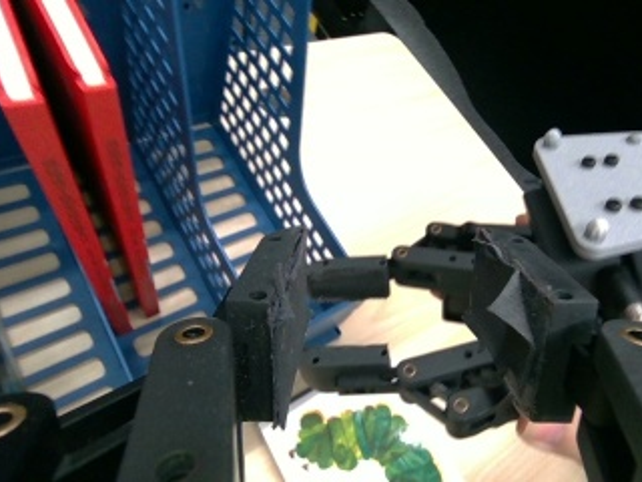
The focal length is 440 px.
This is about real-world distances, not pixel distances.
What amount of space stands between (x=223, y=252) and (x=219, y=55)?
0.641 feet

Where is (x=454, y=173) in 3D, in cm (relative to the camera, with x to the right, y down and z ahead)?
(16.8, -8.5, 53.7)

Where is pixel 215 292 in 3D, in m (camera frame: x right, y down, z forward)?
(-0.085, 0.042, 0.363)

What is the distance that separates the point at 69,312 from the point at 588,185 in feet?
1.168

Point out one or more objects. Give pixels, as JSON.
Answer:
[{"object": "red books", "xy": [81, 151]}]

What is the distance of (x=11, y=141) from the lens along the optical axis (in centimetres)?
36.8

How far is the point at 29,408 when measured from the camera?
0.062m

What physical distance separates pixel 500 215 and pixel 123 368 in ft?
1.424

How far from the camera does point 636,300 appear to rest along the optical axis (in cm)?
13.8

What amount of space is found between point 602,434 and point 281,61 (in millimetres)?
304

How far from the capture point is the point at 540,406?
79mm

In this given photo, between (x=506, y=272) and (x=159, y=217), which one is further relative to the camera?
(x=159, y=217)

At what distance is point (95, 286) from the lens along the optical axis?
25.7 centimetres

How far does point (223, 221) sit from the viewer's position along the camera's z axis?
0.418 meters

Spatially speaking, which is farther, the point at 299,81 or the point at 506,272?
the point at 299,81

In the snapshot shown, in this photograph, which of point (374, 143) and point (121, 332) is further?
point (374, 143)

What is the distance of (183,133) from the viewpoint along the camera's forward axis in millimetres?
284

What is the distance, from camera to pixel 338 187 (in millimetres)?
477
